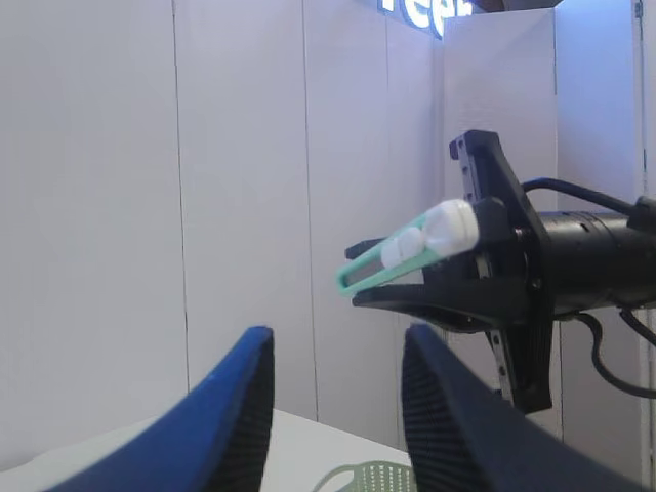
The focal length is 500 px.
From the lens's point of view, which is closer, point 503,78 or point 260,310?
point 260,310

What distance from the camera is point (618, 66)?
157.8 cm

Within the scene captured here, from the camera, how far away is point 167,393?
1124mm

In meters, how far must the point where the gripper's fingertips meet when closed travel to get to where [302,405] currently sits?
1.379

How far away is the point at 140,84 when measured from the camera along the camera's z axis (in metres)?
1.131

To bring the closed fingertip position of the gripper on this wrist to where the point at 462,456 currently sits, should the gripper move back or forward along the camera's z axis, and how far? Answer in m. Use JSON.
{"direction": "back", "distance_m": 0.047}

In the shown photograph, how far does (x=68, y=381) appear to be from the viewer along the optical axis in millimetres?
974

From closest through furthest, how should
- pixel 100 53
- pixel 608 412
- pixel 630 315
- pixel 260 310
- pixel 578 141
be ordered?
pixel 630 315
pixel 100 53
pixel 260 310
pixel 608 412
pixel 578 141

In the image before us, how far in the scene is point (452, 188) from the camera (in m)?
1.962

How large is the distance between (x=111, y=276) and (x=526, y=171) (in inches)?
59.30

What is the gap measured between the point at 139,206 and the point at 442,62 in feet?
4.466

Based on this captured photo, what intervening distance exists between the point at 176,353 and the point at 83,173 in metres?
0.438

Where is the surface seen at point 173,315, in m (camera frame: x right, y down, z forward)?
(-0.353, 0.195, 1.151)

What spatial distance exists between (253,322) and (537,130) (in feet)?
4.258

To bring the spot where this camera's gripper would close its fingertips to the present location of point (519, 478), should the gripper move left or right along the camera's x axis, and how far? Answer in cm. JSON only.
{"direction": "right", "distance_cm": 2.1}

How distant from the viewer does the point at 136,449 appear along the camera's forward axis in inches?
2.79

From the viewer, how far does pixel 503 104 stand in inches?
75.67

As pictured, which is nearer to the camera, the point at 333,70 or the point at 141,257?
the point at 141,257

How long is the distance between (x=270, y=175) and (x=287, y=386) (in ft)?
1.901

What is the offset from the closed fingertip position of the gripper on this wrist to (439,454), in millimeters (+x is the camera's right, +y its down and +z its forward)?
(17, 7, -32)

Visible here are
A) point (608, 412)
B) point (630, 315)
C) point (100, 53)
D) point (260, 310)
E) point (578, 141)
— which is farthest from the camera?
point (578, 141)

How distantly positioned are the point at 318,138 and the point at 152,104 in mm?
526

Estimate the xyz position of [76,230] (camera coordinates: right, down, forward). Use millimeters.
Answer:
(-503, 1, 1011)

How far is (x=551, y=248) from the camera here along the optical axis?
0.249m

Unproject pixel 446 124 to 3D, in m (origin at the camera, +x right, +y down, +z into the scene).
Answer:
(0.456, -0.408, 1.965)

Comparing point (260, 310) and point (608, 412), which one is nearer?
point (260, 310)

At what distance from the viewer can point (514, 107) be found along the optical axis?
6.286 ft
